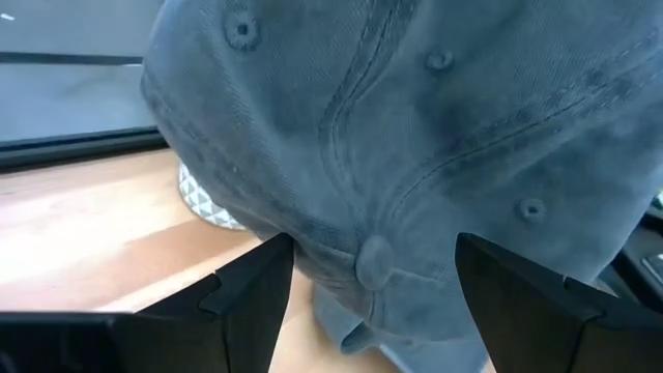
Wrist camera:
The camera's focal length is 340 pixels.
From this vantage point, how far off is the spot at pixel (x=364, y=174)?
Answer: The depth is 11.1 centimetres.
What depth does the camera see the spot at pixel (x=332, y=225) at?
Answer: Approximately 10.4 centimetres.
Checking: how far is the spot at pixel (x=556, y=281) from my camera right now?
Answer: Roughly 7.0 centimetres.
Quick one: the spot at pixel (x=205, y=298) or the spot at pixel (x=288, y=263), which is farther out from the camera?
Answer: The more distant is the spot at pixel (x=288, y=263).
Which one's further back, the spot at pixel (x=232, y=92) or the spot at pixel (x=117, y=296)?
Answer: The more distant is the spot at pixel (x=117, y=296).
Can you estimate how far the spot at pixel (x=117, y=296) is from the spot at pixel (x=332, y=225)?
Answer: Looks like 25.6 centimetres.
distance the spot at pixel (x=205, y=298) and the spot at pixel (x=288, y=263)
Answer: Approximately 3.5 centimetres.
